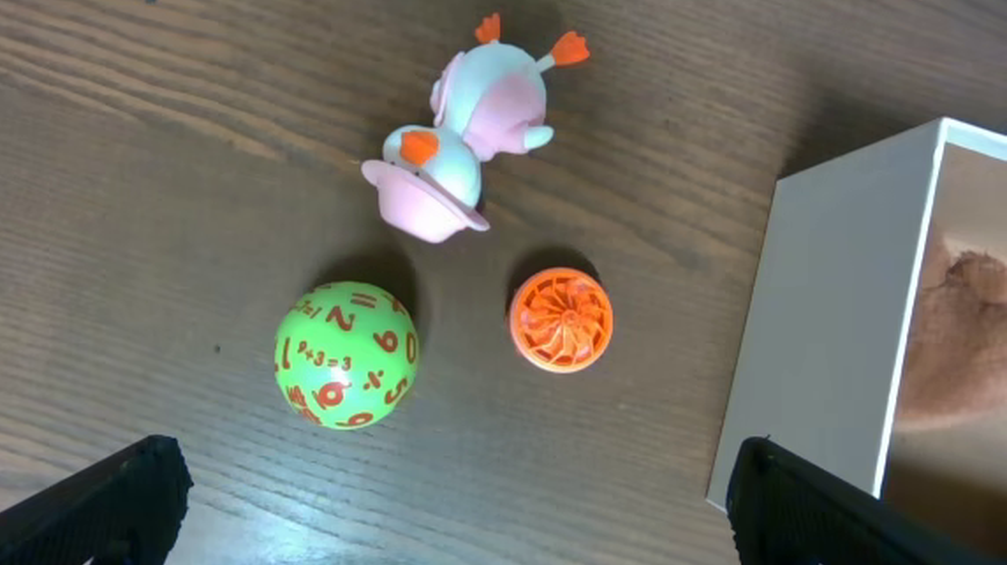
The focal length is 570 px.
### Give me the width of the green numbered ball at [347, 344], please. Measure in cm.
about 6.0 cm

